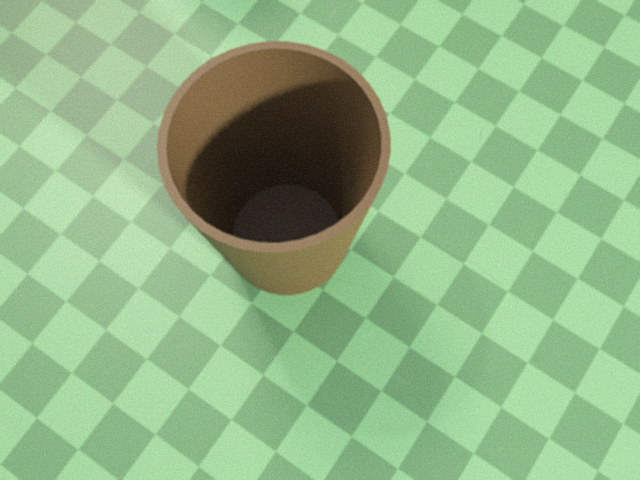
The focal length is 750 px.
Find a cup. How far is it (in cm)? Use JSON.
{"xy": [275, 160], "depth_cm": 31.2}
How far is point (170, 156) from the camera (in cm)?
24.2
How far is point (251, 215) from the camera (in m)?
0.326
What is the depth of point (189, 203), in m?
0.247
